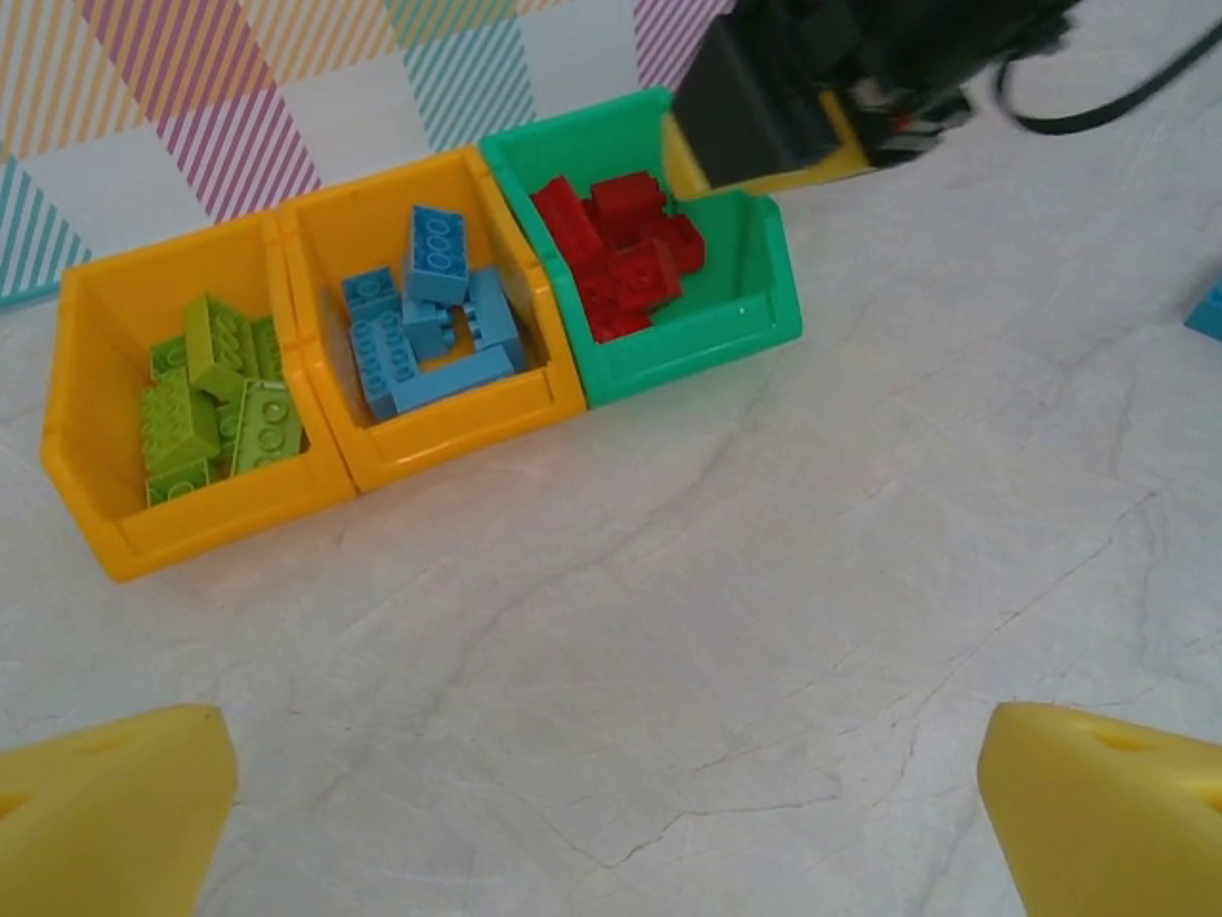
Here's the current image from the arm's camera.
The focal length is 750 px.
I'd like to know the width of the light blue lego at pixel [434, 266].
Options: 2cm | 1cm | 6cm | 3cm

3cm

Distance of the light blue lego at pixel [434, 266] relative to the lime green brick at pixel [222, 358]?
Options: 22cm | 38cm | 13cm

13cm

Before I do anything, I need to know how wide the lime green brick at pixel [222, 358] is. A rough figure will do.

4cm

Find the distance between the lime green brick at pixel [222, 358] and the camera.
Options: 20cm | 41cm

41cm

